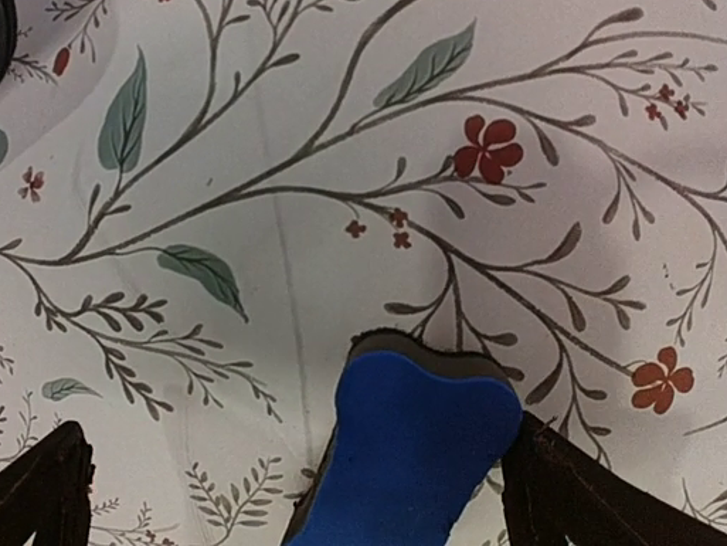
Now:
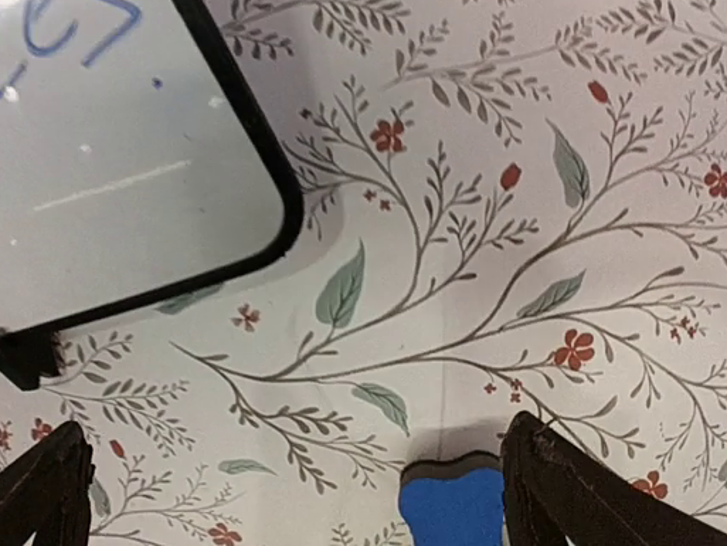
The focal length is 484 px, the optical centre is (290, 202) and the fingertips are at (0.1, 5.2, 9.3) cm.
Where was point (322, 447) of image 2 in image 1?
[140, 350]
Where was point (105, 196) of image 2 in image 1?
out of view
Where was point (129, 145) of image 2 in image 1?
out of view
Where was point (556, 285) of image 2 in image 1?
[431, 51]
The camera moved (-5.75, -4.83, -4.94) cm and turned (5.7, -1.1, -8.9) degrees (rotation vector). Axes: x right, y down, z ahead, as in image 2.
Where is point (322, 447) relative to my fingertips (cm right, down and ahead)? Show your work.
Match in image 1: (140, 350)
Lens distortion: significant, but it mostly cancels in the depth
Corrected for the turn = (140, 350) rotated by (-5.7, 1.1, 8.9) degrees = (120, 378)
Disparity in x = 120 - 322 = -202 px
Pixels from centre = 120 - 290 = -170 px
Depth = (focal length * move right - pixels from centre * move ahead) / disparity = (484 * (-5.75) - (-170) * (-4.94)) / (-202) = (-2783 - 839.8) / (-202) = -3622.8 / (-202) = 17.9 cm
Right of the camera: about 1.3 cm
Down from the camera: about 9.9 cm
From the fingertips = (right, down, depth) - fingertips = (1.3, 9.9, 17.9) - (0.1, 5.2, 9.3) = (1.2, 4.7, 8.6) cm
Between the fingers? no
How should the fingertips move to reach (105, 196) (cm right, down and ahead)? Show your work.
Match in image 1: out of view, so can't triangulate
Estimated depth: about 13.6 cm
Right of the camera: about -5.4 cm
Down from the camera: about -0.2 cm
From the fingertips = (right, down, depth) - fingertips = (-5.4, -0.2, 13.6) - (0.1, 5.2, 9.3) = (-5.5, -5.4, 4.3) cm
Between the fingers? no
